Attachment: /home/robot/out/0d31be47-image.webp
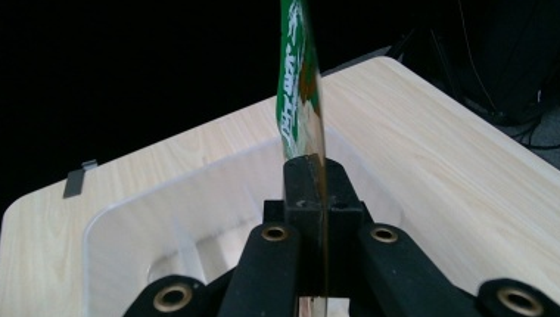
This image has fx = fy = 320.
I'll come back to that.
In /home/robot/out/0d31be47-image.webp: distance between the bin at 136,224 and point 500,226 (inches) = 14.0
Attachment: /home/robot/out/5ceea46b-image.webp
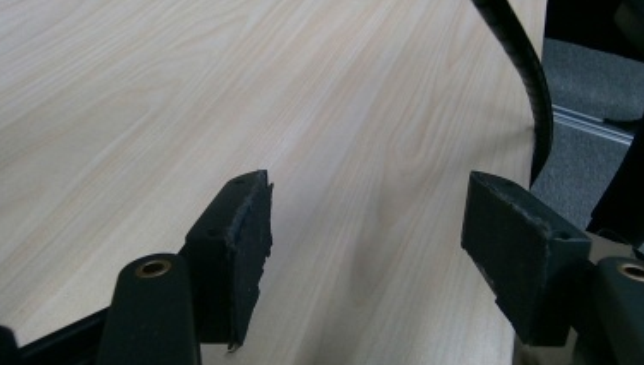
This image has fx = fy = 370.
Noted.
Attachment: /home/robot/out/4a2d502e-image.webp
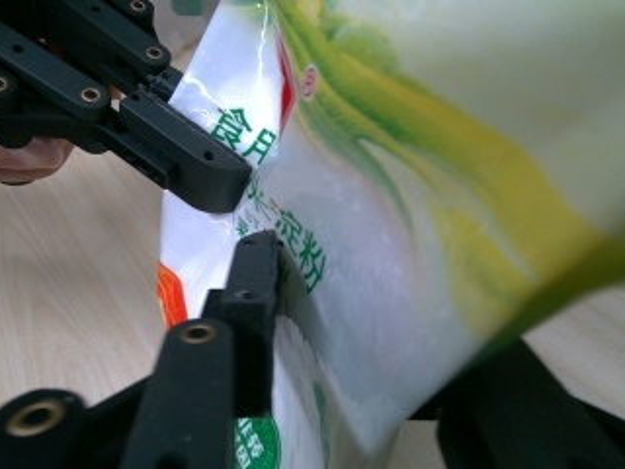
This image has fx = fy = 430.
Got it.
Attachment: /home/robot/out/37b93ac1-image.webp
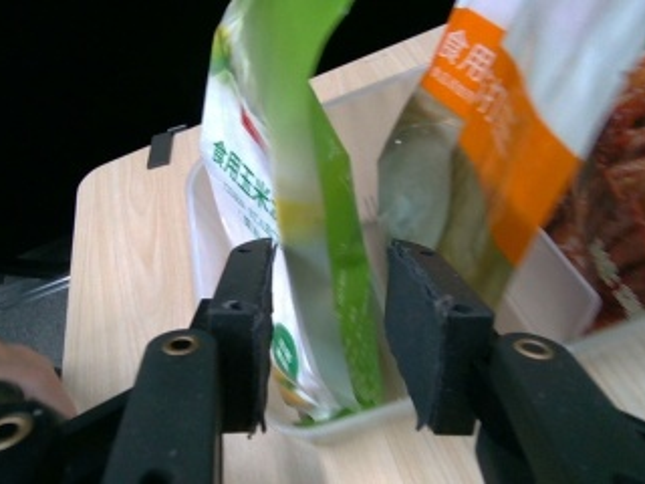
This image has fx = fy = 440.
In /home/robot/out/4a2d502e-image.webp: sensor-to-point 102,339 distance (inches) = 8.1
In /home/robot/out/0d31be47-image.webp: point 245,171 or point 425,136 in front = point 245,171
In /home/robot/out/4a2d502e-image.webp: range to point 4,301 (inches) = 9.1
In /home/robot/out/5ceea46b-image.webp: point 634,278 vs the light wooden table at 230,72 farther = light wooden table at 230,72
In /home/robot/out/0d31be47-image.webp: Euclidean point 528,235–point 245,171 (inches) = 11.2
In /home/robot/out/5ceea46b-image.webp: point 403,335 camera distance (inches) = 6.2
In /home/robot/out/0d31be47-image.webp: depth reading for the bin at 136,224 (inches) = 11.7
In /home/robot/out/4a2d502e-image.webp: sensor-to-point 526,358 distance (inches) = 2.6
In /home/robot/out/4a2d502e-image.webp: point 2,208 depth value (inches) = 11.0
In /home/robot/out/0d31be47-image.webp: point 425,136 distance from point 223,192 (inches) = 10.6
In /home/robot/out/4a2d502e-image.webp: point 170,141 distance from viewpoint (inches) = 4.5
